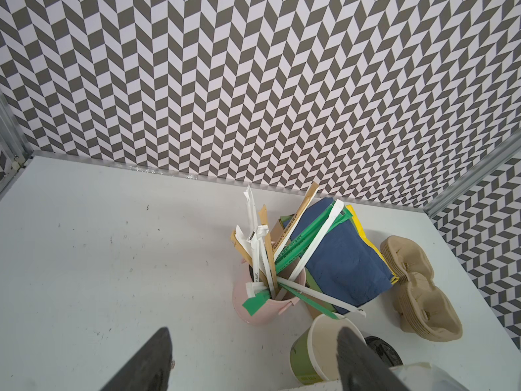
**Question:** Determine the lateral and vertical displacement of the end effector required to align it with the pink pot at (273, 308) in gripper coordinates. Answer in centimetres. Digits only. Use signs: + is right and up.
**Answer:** 4.1, -18.3

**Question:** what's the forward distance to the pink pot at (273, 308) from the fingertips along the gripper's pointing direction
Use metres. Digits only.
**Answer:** 0.167

